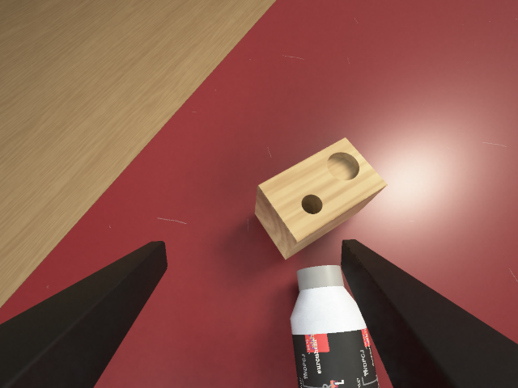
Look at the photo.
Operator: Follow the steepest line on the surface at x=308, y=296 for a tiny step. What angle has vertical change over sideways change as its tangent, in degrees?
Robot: 53°
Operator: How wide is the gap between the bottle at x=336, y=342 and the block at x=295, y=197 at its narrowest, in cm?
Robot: 1.3 cm
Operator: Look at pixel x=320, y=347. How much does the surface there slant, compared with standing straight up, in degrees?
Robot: 60°
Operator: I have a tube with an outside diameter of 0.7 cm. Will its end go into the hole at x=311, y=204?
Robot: yes
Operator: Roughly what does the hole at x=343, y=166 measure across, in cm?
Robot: 2.3 cm
